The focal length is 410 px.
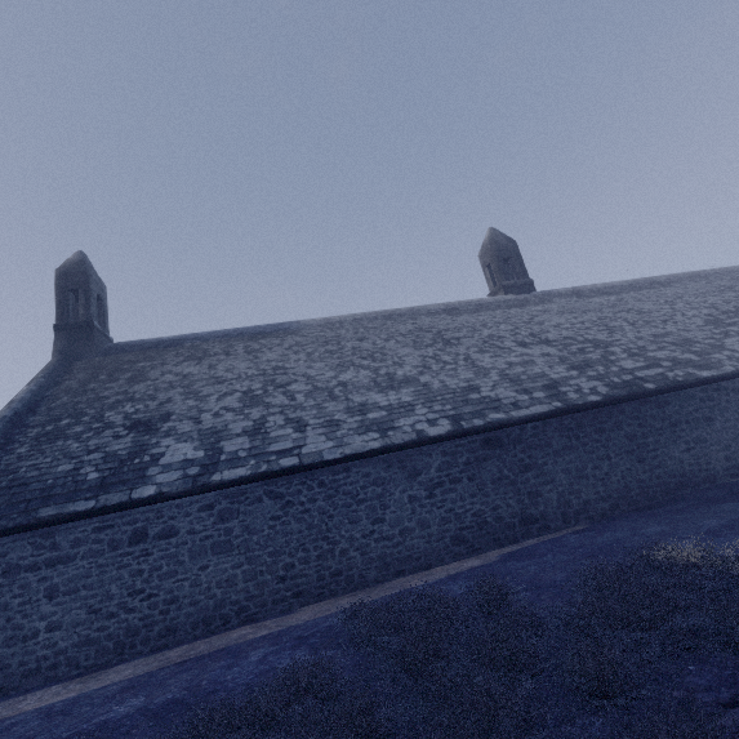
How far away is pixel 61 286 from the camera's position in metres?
15.0

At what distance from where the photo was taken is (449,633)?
5.10 m

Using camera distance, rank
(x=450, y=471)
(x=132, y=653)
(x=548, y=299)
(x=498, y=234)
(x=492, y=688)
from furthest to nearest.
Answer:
(x=498, y=234) → (x=548, y=299) → (x=450, y=471) → (x=132, y=653) → (x=492, y=688)

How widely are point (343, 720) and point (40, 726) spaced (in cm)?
518

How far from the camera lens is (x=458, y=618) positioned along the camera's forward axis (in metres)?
5.35

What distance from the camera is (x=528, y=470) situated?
1075 centimetres

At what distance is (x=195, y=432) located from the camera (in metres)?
10.5

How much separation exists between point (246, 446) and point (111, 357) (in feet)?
25.9

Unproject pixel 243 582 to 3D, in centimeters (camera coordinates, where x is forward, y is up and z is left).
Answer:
(867, -443, 264)

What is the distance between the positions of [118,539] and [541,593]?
26.3 ft

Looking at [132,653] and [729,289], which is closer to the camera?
[132,653]

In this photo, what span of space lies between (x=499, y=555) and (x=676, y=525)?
11.7 feet

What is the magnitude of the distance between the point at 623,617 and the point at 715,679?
0.86 metres

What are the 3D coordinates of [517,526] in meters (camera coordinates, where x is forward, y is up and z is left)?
(10.26, -3.84, -3.61)

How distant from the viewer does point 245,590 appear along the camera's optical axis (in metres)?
8.63

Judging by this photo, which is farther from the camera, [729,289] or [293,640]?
[729,289]

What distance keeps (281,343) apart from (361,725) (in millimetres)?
12986

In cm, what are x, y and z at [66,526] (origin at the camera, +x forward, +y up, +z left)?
(829, -318, 612)

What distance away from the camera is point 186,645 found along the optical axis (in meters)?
7.94

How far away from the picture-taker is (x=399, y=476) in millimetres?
9987

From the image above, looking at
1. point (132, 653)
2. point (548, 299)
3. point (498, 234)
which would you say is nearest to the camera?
point (132, 653)

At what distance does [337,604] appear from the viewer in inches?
332

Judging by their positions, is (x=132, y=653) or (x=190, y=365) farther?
(x=190, y=365)
